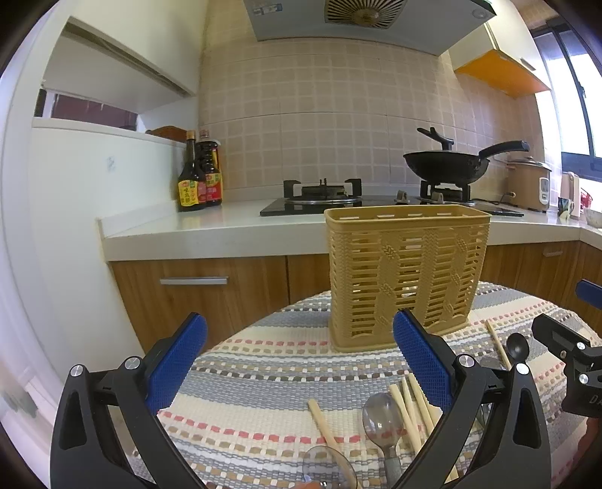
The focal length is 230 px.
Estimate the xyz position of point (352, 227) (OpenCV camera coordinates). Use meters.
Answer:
(0.042, -0.018, 0.185)

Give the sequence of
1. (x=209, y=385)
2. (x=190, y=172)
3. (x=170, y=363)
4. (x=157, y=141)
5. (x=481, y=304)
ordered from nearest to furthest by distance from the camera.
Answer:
(x=170, y=363) < (x=209, y=385) < (x=481, y=304) < (x=157, y=141) < (x=190, y=172)

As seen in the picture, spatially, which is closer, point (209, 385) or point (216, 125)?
point (209, 385)

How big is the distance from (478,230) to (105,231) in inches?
24.44

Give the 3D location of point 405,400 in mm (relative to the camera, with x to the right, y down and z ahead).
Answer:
(93, 134, 158)

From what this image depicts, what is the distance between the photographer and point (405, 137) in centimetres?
83.5

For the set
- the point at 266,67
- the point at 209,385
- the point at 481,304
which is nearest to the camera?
the point at 209,385

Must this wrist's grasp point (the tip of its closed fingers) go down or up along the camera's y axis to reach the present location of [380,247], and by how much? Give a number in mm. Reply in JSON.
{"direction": "up", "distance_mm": 37}

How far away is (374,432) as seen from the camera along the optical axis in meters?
0.129

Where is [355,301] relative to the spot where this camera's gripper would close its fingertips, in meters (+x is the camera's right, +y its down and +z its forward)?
(0.052, 0.014, 0.081)

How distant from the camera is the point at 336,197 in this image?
59.7cm

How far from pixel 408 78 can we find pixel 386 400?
1153 millimetres

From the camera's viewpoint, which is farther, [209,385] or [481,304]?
[481,304]

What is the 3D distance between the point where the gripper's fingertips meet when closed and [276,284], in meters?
0.265

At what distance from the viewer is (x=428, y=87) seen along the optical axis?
75.2cm

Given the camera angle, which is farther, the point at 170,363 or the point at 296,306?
the point at 296,306

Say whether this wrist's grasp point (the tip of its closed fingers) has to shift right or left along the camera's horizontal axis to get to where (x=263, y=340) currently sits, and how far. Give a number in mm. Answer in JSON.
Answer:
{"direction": "left", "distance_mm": 44}

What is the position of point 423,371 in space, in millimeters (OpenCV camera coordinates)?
(48, 48, 72)

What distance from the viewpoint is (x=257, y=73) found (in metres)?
0.756

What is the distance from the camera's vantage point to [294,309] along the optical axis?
32.0 cm

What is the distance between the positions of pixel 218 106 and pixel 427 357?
1.046 m

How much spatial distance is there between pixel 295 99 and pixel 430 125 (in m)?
0.610

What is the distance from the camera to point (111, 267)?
0.377 meters

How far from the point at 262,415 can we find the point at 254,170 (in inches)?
34.31

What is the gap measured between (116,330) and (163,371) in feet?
1.622

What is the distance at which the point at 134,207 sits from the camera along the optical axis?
0.481 metres

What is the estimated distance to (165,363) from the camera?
0.065 m
